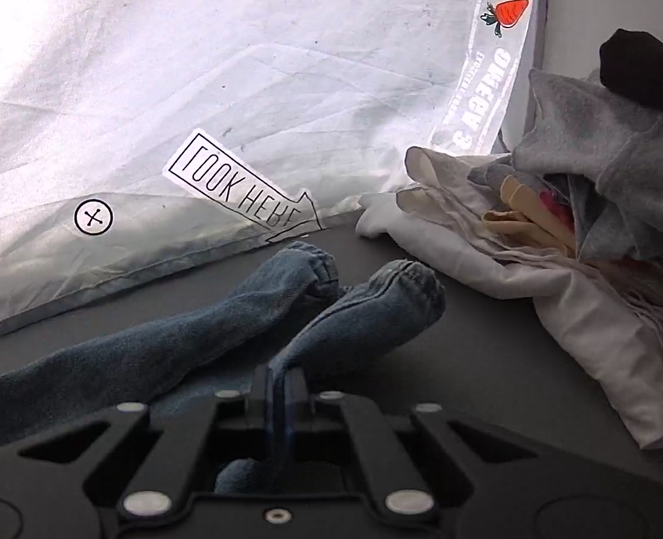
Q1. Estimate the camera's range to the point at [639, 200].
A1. roughly 16.6 cm

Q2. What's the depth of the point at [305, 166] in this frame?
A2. roughly 38.6 cm

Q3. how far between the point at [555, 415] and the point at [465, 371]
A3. roughly 6.2 cm

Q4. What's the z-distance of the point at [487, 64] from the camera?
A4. roughly 41.2 cm

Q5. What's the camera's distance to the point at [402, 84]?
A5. roughly 39.3 cm

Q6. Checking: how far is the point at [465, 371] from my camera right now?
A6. roughly 25.4 cm

